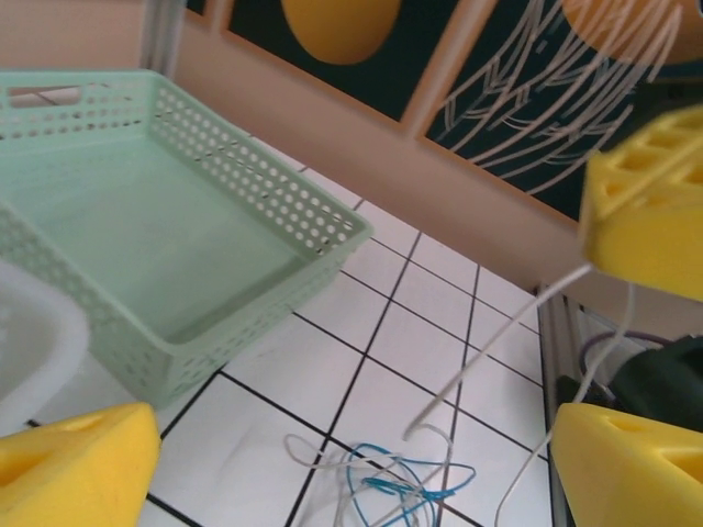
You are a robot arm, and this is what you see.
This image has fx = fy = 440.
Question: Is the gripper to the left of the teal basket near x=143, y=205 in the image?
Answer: No

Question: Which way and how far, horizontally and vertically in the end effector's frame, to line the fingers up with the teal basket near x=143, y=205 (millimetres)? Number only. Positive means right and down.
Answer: [-216, 70]

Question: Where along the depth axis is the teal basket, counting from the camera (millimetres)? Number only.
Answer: 445

